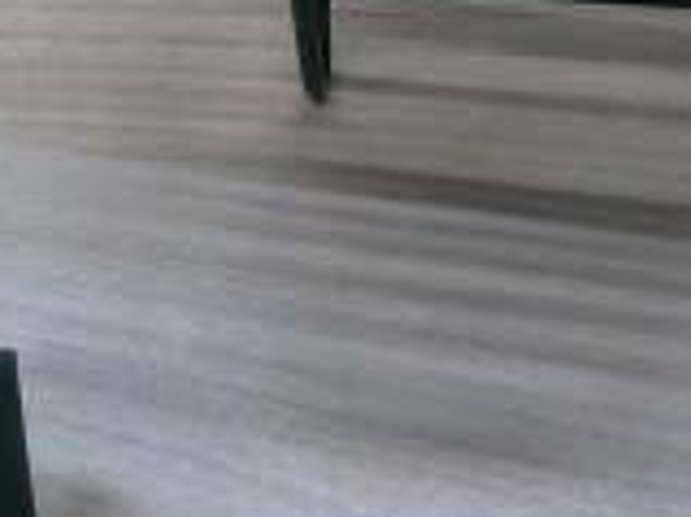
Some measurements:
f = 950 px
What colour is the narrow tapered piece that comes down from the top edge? Very dark, almost black
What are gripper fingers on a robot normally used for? Grasping and holding objects
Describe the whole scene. A blurry view shows a pale grey-beige surface crossed by soft, darker streaks. A narrow piece tapers down from the top edge, and part of another upright shape shows at the lower left. Nothing else stands out on the surface.
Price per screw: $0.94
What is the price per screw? The price per screw is $0.94.
Point (258, 454) is how far from the camera? A rough figure will do. Tell me briefly. Point (258, 454) appears at a camera distance of 10 cm.
